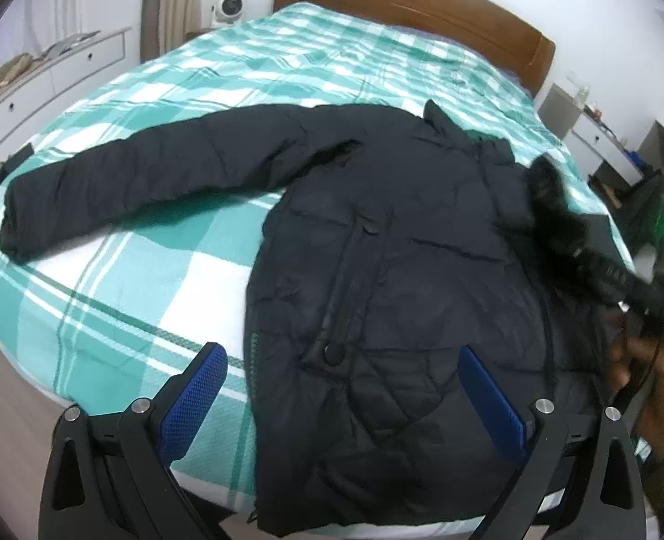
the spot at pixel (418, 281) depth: 0.210 metres
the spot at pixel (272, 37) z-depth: 0.788 metres
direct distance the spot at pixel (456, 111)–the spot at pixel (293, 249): 0.740 metres
